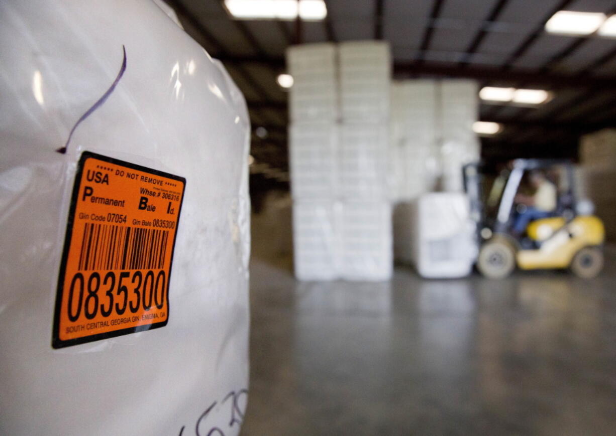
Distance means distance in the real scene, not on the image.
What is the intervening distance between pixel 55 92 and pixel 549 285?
5.63m

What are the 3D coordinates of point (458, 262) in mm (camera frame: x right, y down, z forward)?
(2140, 634, 5227)

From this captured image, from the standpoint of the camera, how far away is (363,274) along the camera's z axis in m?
5.07

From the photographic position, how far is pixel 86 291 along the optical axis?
0.59m

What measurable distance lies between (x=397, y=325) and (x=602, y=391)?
140 cm

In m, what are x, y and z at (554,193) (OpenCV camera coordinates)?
(3.56, -0.36, 5.32)

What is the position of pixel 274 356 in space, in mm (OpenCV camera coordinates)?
(-224, 917, 2438)

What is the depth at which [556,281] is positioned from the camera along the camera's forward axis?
200 inches

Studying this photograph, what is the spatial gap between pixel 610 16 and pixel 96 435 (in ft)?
29.5

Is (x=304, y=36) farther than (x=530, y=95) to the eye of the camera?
No

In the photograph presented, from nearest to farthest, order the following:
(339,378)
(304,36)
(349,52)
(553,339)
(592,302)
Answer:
(339,378), (553,339), (592,302), (349,52), (304,36)

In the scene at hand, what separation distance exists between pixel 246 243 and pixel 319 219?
3911 mm

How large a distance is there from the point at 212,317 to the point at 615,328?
3.50m

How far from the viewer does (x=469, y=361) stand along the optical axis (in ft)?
7.68

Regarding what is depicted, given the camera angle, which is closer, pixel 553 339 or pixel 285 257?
pixel 553 339

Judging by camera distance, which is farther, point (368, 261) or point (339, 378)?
point (368, 261)

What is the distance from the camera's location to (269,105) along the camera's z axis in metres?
12.7

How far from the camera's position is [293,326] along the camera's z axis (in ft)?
10.2

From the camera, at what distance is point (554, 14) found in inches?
254

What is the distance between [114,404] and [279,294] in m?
3.72

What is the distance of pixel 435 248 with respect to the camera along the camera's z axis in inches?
207

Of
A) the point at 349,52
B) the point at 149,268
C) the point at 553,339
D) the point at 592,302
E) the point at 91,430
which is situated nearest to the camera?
the point at 91,430

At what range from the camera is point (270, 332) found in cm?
291
